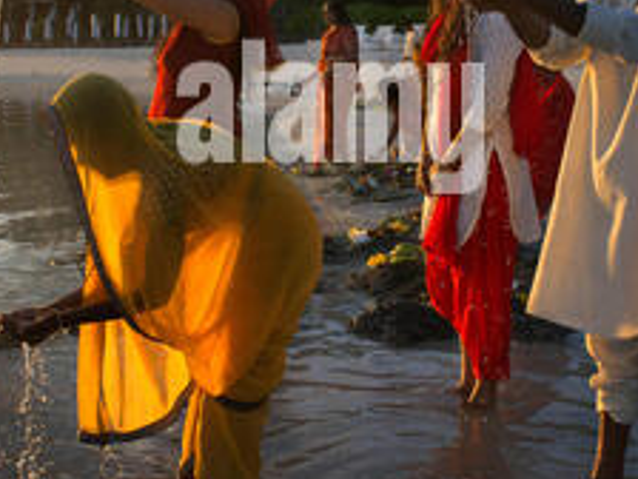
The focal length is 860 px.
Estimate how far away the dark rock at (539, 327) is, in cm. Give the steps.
Endpoints: (512, 301), (570, 337)
True size ≈ 37.3 cm
Size in the image = sqrt((570 - 512)^2 + (337 - 301)^2) = 68 px
Distance from the camera = focal length * true size / size in the image = 860 * 37.3 / 68 = 471.7 cm
